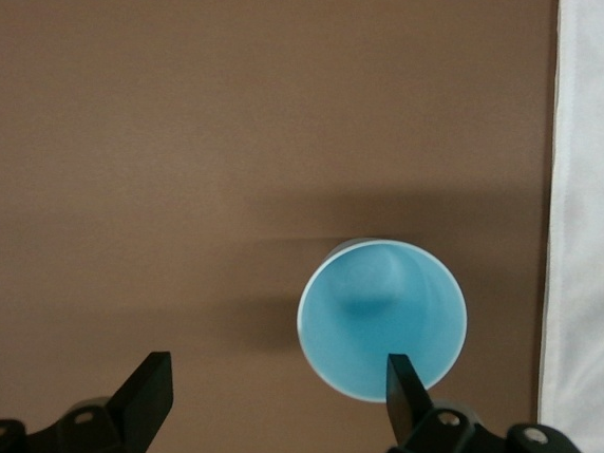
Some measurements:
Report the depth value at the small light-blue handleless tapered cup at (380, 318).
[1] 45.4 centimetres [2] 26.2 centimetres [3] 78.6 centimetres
[2]
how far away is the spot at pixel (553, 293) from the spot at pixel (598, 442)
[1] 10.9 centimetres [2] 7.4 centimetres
[1]
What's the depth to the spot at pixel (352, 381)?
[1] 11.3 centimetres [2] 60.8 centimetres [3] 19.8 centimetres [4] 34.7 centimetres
[3]
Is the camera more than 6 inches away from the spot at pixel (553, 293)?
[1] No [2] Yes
[2]
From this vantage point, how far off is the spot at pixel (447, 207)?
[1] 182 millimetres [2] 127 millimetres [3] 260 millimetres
[3]
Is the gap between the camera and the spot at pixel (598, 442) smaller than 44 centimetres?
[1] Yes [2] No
[1]
